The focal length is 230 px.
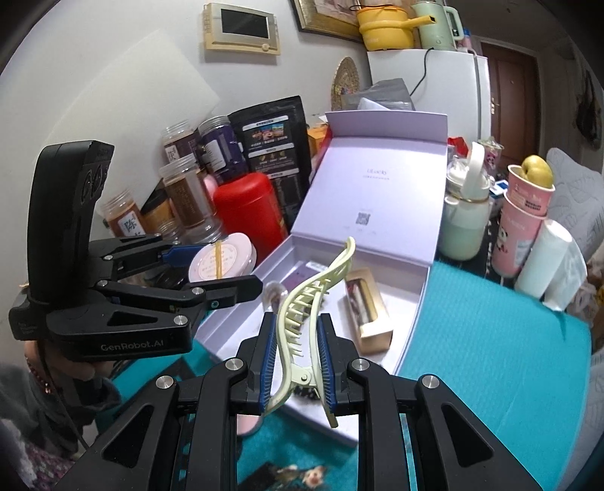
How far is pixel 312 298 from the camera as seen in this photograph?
0.129 meters

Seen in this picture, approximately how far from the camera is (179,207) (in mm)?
308

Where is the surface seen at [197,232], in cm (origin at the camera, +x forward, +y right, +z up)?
(32.9, -15.1, 3.9)

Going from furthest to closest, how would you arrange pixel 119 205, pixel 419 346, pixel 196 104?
pixel 196 104 → pixel 119 205 → pixel 419 346

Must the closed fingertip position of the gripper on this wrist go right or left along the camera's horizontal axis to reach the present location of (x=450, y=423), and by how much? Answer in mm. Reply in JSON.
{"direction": "right", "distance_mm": 45}

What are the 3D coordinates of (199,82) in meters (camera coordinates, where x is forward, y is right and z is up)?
(0.351, -0.204, 0.366)

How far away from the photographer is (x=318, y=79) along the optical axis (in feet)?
2.089

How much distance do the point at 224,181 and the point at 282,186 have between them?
0.110 meters

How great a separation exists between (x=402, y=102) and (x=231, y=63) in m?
0.427

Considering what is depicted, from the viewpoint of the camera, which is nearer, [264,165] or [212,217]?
[212,217]

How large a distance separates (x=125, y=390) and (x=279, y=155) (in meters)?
0.489

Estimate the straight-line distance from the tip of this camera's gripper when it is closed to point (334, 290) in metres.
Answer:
0.216

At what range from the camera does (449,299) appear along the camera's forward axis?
274 millimetres

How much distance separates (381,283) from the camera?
327 millimetres

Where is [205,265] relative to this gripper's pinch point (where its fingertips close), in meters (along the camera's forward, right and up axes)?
(0.035, -0.070, 0.031)

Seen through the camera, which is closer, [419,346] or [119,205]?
[419,346]

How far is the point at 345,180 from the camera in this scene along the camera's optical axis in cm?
36.2

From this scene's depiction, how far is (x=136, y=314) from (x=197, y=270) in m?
0.076

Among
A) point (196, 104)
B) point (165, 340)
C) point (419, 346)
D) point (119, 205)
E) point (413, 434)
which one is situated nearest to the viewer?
point (413, 434)

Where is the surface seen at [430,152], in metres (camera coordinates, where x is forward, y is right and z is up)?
(0.306, 0.218, 0.173)

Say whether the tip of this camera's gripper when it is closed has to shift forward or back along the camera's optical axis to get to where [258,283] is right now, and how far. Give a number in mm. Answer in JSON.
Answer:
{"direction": "forward", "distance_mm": 25}

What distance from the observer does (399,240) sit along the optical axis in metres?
0.290

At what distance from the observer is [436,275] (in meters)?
0.308

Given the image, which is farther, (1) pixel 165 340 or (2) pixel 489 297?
(2) pixel 489 297

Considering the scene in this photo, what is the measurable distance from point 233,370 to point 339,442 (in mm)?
194

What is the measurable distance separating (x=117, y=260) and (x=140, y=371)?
0.260 meters

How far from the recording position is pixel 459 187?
0.266 meters
